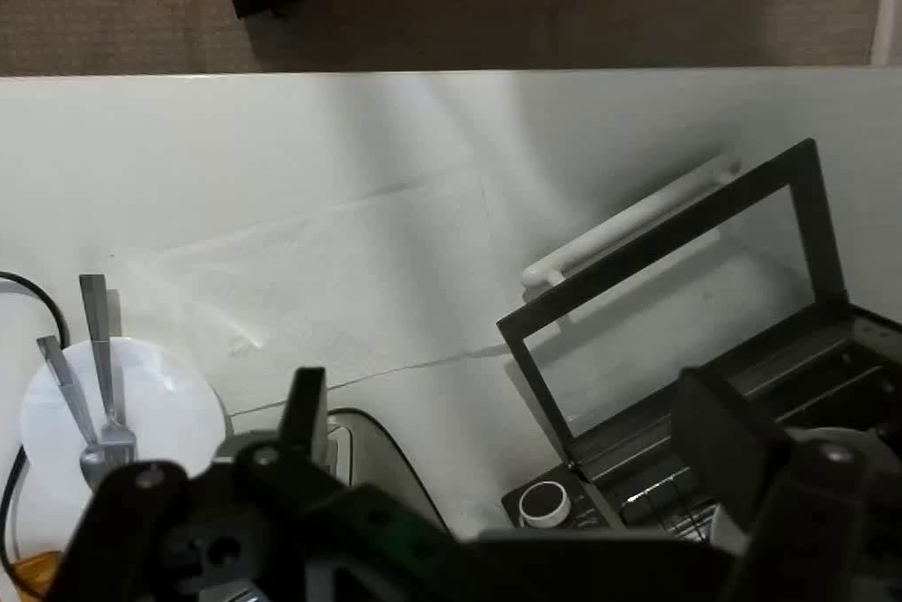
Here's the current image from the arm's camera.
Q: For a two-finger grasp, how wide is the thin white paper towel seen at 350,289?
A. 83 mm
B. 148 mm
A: B. 148 mm
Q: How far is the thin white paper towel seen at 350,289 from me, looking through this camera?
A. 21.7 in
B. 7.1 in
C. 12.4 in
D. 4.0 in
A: A. 21.7 in
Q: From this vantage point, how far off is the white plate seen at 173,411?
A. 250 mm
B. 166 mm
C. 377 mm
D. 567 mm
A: D. 567 mm
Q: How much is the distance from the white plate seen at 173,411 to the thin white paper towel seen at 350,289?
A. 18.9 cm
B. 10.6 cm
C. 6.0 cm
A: A. 18.9 cm
